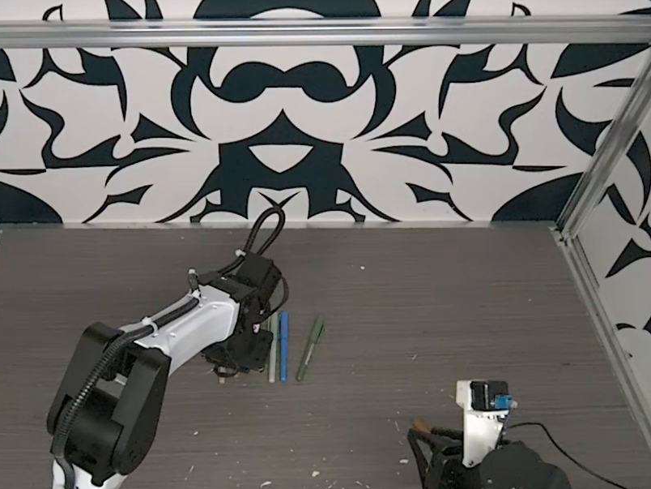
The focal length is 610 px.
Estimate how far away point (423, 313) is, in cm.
112.1
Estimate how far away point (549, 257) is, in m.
1.24
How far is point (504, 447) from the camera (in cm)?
57.2
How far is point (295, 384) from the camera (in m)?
1.02
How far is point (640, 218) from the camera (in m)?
1.07
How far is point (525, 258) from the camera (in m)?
1.24
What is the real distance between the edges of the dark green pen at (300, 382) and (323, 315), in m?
0.13
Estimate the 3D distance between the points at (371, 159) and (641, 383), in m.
0.62
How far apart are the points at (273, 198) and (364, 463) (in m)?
0.58
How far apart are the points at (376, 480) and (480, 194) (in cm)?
64.3
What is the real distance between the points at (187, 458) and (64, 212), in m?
0.61
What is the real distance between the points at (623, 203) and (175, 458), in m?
0.93
